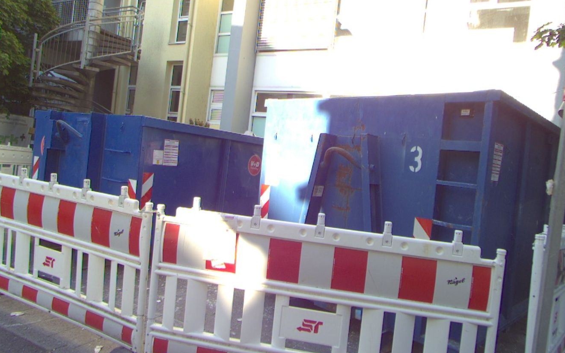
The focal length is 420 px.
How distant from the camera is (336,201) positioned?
395 cm

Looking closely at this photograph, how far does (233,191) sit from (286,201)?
5.25ft

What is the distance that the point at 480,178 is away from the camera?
3159 millimetres

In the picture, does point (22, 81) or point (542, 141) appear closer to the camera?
point (542, 141)

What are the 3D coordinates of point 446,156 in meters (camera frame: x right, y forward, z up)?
(1.30, 3.34, 0.15)

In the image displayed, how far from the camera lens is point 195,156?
16.9 feet

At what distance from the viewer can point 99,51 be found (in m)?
11.1

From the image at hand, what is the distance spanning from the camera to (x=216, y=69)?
13011 mm

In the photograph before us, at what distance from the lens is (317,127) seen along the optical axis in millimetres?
4106

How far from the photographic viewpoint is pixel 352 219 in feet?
12.4

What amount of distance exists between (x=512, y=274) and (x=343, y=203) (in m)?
1.59

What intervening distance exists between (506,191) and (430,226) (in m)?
0.82

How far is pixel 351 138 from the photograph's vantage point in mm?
3853

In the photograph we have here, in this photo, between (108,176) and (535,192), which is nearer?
(535,192)

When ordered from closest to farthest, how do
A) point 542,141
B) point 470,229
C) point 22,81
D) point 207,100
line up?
point 470,229 < point 542,141 < point 22,81 < point 207,100

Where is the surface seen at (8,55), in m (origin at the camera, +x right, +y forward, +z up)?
(-6.30, 9.74, 2.68)

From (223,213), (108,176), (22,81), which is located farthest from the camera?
(22,81)

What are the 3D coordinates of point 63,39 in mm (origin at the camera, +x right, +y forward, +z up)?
(-6253, 12057, 3758)

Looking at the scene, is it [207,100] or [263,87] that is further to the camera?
[207,100]

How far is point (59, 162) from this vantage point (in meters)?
5.47

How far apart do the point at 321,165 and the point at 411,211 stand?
90 centimetres

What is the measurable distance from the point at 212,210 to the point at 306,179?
1820mm

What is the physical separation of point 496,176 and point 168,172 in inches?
133
